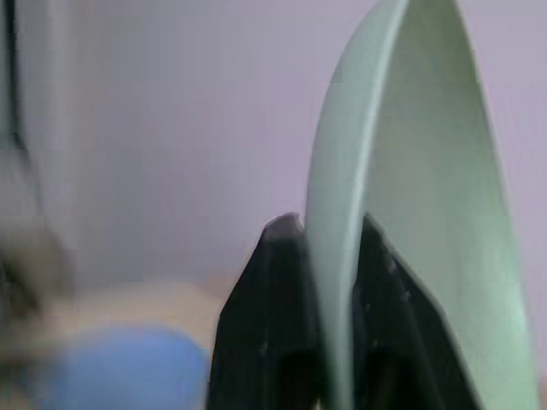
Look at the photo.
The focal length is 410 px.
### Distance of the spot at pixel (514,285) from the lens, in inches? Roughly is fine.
8 in

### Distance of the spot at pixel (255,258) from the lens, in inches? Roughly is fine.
3 in

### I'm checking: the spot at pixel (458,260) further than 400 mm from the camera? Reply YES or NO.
NO

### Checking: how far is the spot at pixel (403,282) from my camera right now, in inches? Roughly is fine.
3 in

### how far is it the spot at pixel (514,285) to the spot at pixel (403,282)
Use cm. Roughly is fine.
17 cm

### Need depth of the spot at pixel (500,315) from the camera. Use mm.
191 mm

